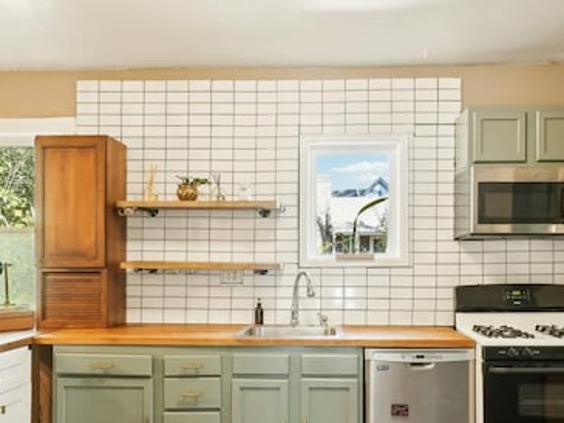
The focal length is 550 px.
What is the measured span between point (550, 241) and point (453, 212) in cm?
66

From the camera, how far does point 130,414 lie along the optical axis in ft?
9.89

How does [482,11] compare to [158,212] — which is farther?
[158,212]

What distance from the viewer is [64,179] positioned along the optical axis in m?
3.51

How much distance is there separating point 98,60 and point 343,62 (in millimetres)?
1596

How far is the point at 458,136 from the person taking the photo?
3.53m

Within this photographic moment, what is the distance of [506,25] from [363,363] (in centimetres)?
204

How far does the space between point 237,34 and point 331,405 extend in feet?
7.12

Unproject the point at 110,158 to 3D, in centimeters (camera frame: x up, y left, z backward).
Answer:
(33, 107, -356)

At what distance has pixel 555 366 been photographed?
2669 millimetres

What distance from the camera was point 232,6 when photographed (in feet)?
9.66

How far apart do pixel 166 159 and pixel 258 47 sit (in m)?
0.98

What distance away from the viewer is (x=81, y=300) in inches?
137

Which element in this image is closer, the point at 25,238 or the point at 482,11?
the point at 482,11

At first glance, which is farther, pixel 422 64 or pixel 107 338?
pixel 422 64

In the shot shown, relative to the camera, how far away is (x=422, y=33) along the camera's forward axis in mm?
3183

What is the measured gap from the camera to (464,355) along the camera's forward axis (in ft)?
9.37

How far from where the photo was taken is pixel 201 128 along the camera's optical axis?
149 inches

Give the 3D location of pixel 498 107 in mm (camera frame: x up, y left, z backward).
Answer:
(620, -1295, -3260)

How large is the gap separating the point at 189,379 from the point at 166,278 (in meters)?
0.89

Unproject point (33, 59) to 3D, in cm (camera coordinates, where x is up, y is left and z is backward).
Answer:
(97, 160, -375)
